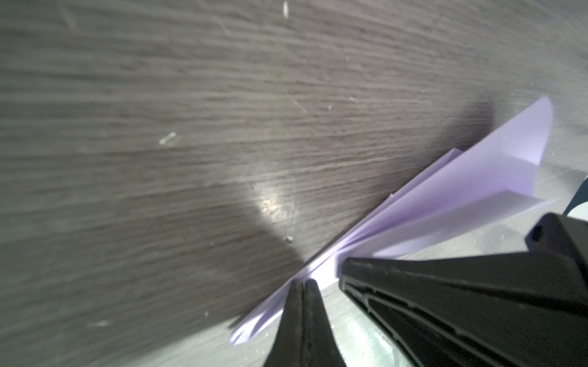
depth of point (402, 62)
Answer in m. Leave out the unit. 0.076
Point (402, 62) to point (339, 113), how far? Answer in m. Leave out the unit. 0.031
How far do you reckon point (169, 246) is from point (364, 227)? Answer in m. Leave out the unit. 0.081
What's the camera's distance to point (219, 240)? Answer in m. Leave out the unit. 0.069
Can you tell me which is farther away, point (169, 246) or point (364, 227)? point (364, 227)
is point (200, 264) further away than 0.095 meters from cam no
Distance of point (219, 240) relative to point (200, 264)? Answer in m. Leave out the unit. 0.010
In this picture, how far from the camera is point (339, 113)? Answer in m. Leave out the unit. 0.072
